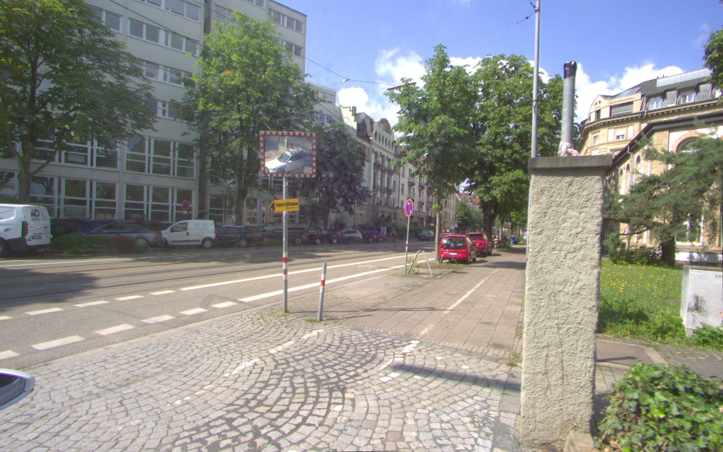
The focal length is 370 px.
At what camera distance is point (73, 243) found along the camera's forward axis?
53.5 ft

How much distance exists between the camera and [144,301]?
7.19 m

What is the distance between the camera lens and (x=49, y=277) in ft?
30.3

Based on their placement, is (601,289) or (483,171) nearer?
(601,289)

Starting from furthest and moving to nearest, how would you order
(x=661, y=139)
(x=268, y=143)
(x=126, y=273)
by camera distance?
1. (x=661, y=139)
2. (x=126, y=273)
3. (x=268, y=143)

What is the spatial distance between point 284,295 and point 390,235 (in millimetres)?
47234

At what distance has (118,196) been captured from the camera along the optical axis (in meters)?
28.5

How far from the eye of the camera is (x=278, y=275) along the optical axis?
11621 millimetres

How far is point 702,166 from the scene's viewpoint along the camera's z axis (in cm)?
1392

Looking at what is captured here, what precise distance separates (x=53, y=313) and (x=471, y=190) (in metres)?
29.9

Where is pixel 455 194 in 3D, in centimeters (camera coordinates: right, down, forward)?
(400, -160, 1591)

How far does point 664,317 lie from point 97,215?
33228 mm

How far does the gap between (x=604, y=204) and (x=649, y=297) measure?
20.5 ft

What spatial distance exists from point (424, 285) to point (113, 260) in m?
11.2

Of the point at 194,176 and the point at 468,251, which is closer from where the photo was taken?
the point at 468,251

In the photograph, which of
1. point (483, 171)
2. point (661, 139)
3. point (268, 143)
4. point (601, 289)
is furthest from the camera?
point (483, 171)

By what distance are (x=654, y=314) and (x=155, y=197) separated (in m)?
36.9

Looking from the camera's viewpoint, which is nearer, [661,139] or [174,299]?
[174,299]

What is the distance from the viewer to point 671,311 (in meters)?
6.55

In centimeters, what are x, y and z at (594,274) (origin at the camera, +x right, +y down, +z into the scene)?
(153, 26, 244)

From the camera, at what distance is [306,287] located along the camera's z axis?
9965 mm

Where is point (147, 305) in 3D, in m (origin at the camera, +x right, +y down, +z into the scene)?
(-3.97, 1.29, 6.83)

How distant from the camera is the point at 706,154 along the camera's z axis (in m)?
14.3
